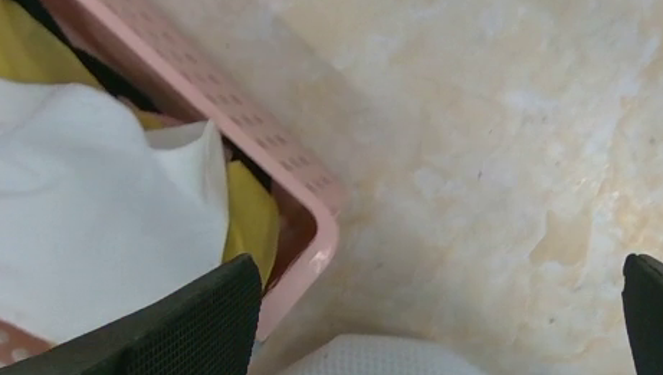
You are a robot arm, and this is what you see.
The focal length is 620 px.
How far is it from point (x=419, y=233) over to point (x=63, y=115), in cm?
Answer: 17.7
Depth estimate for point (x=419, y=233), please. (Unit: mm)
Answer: 338
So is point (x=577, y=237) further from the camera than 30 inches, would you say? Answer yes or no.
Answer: No.
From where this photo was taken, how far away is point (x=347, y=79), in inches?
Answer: 13.2
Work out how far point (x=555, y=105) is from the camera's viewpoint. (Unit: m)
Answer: 0.309
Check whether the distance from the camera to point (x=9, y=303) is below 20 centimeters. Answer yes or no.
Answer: No.
